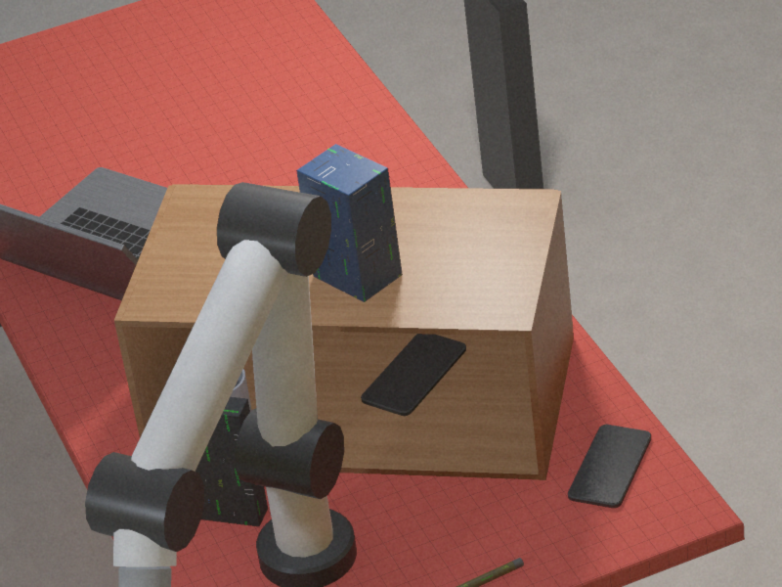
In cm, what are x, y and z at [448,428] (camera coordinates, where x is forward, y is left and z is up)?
(346.7, -7.3, -17.3)

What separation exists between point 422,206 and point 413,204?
0.013 meters

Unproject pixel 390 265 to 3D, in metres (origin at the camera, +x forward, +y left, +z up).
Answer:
(3.327, 0.001, 0.034)

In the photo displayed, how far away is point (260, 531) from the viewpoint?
331.6cm

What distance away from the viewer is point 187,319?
10.924 feet

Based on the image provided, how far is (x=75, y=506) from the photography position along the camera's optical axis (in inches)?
176.44

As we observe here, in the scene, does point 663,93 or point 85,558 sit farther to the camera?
point 663,93

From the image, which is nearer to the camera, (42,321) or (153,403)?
(153,403)

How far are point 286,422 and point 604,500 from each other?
0.434 metres

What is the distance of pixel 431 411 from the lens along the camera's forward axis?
3498 mm

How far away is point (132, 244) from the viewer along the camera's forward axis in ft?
12.651

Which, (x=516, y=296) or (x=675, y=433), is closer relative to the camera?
(x=516, y=296)

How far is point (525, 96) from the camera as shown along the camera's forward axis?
4.823m

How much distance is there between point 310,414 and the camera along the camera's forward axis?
124.58 inches

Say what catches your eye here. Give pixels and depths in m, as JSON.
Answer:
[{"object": "box", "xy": [355, 221], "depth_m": 3.246}]

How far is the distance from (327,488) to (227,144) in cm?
97.0

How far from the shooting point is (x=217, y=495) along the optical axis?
3.358m

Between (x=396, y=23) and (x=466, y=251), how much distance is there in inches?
88.16
